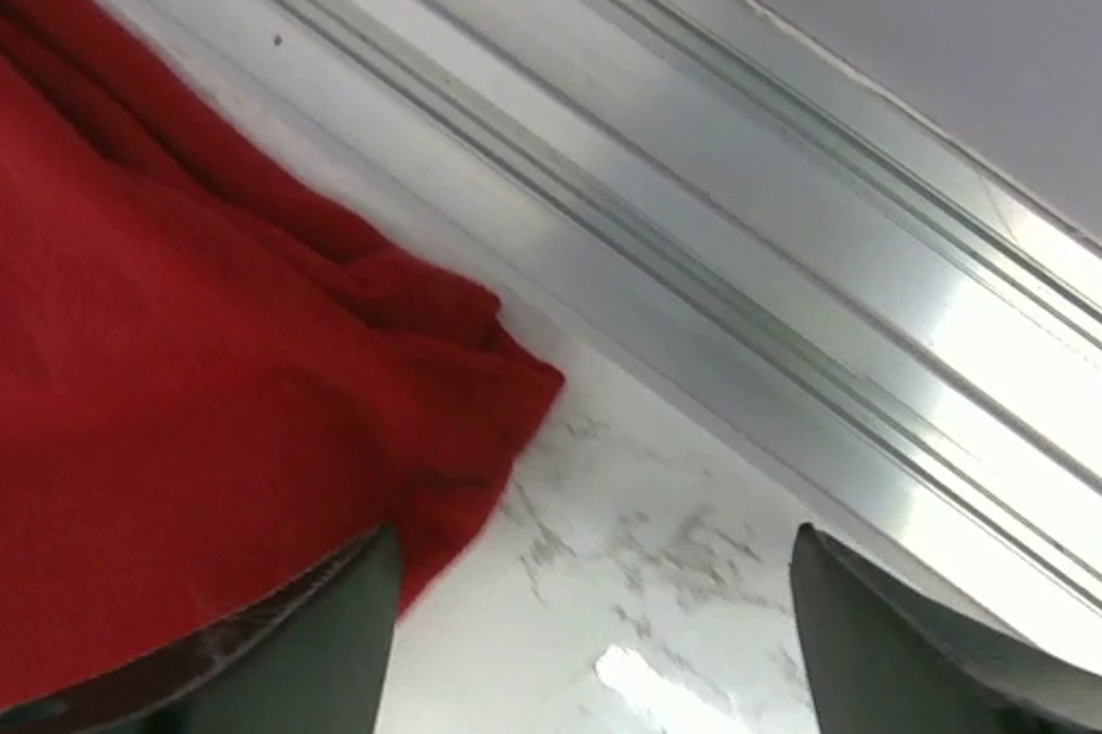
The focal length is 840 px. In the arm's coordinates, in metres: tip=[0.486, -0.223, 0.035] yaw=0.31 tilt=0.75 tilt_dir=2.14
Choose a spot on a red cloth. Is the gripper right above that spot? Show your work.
Red cloth: pixel (192, 379)
Where the gripper would land: (614, 526)
Gap right in the picture ≈ -0.081 m
Gap up in the picture ≈ 0.029 m
Picture right, in the arm's axes = (cos(yaw), sin(yaw)) = (cos(0.31), sin(0.31)) = (0.952, 0.305)
Picture up, in the arm's axes = (-sin(yaw), cos(yaw)) = (-0.305, 0.952)
Move = gap right · picture right + gap up · picture up = -0.081 · (0.952, 0.305) + 0.029 · (-0.305, 0.952) = (-0.086, 0.003) m
Goal = tip + move = (0.486, -0.223) + (-0.086, 0.003) = (0.400, -0.220) m
Distance to move = √((-0.086)² + 0.003²) = 0.086 m
Lined up (within 0.02 m)? 0.086 ≥ 0.02, so no
